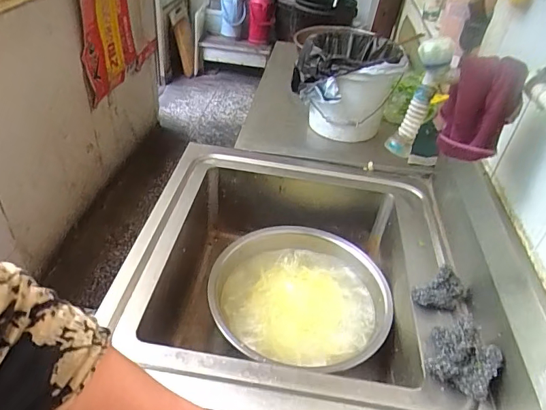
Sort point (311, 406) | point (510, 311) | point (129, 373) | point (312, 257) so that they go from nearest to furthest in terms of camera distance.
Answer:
point (129, 373) < point (311, 406) < point (510, 311) < point (312, 257)

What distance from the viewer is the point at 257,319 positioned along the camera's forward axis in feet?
2.674

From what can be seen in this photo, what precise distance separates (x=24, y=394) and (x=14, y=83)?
137.8 centimetres

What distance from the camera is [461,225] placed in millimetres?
826

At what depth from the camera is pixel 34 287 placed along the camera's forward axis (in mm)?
330

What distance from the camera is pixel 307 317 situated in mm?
848

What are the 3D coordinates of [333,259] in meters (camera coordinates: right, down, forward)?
(0.136, 0.122, 0.948)

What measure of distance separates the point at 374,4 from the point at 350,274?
1772 mm

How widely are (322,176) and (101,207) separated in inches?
47.58

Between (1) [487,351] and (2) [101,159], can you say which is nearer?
(1) [487,351]

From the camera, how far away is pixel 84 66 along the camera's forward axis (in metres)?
1.614

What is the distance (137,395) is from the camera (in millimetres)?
344

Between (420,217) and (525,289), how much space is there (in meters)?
0.305

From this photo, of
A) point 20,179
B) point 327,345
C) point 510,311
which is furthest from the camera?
point 20,179

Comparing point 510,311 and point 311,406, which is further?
point 510,311

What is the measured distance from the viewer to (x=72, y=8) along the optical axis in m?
1.492

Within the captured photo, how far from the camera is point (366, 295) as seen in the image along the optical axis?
0.886m

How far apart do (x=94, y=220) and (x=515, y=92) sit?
1602 millimetres

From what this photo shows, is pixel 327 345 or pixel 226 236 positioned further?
pixel 226 236

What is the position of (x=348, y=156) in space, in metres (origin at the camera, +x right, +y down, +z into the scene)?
(0.180, -0.116, 1.019)

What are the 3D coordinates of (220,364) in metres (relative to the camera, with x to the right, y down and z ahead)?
(-0.072, 0.217, 0.578)

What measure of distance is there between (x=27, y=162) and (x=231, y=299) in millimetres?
1030

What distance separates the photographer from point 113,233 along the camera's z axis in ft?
5.750
